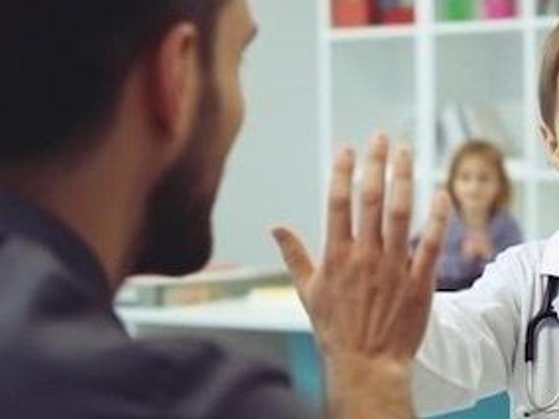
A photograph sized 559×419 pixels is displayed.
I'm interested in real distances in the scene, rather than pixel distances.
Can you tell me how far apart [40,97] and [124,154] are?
0.06 metres

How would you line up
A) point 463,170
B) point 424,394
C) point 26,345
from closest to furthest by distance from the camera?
point 26,345
point 424,394
point 463,170

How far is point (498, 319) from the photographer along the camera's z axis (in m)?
1.78

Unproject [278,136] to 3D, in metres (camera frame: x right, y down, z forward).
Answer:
(0.00, -0.24, 6.01)

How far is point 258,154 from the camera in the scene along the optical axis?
19.8 ft

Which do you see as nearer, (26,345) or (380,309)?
(26,345)

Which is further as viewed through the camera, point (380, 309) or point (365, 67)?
point (365, 67)

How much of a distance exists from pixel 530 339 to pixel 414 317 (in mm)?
646

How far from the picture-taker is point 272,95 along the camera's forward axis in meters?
6.03

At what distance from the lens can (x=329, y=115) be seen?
5.43m

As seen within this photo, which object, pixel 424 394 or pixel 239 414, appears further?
pixel 424 394

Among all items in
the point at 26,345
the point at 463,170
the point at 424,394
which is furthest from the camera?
the point at 463,170

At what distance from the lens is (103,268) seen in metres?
1.01

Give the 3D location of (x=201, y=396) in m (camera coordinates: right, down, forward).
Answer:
(-0.04, 0.09, 0.89)

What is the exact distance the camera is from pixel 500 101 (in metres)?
5.45

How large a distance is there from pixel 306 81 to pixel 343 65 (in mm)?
503

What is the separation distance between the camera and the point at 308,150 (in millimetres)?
5944

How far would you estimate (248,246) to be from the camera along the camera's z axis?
6.05 metres

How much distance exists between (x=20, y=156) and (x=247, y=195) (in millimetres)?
5081

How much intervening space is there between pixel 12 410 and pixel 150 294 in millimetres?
3216

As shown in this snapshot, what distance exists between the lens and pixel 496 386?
177 centimetres

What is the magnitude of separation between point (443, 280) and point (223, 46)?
10.5 ft

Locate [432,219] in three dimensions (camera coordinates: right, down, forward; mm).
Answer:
(99, 6, 1156)
